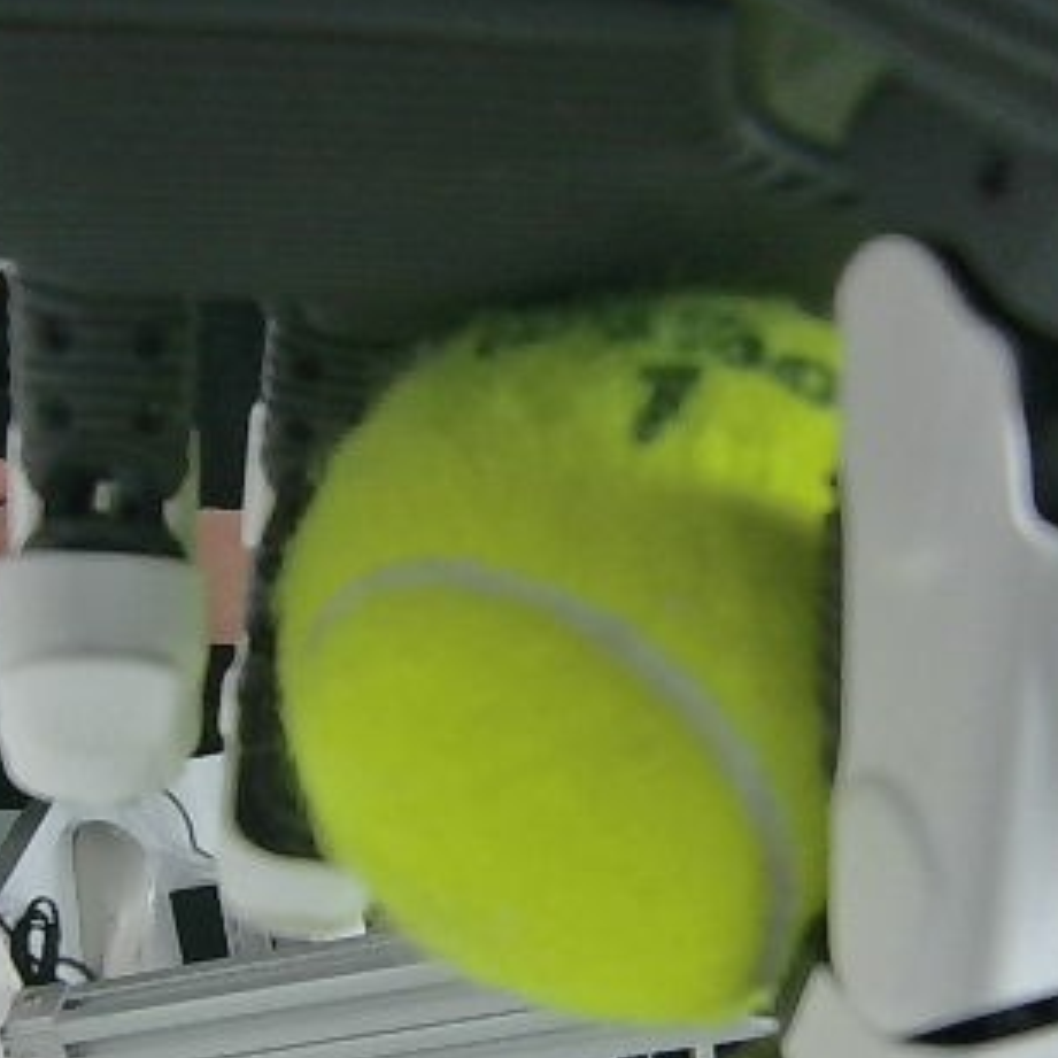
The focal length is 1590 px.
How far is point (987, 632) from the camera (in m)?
0.080
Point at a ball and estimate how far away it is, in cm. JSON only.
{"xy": [553, 611], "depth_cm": 9.9}
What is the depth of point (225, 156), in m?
0.087
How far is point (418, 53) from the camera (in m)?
0.078
